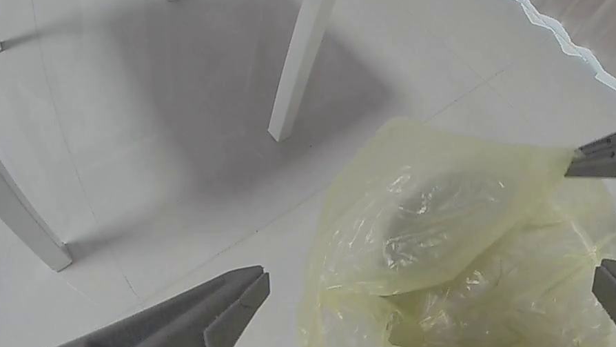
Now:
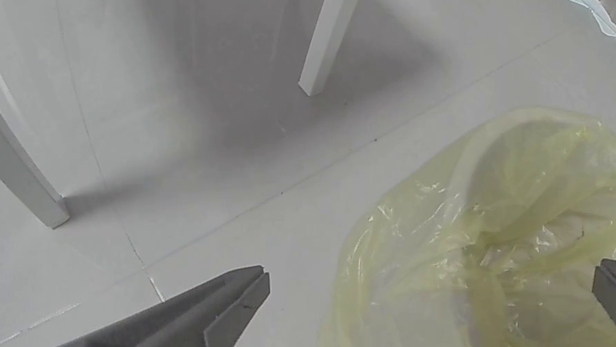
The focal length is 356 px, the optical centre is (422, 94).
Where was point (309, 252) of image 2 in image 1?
[283, 281]
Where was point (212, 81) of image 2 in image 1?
[190, 132]
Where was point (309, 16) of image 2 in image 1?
[277, 63]
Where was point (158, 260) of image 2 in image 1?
[153, 294]
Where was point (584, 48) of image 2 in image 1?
[543, 71]
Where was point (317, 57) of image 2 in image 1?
[282, 108]
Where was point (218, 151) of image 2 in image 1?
[199, 196]
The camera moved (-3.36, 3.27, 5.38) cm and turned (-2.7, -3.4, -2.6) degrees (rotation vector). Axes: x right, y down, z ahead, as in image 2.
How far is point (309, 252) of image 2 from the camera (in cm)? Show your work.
Match in image 1: (283, 281)
Lens distortion: too large to triangulate
Depth ≈ 34.2 cm
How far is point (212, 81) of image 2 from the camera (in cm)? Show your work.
Match in image 1: (190, 132)
Lens distortion: too large to triangulate
Depth ≈ 41.0 cm
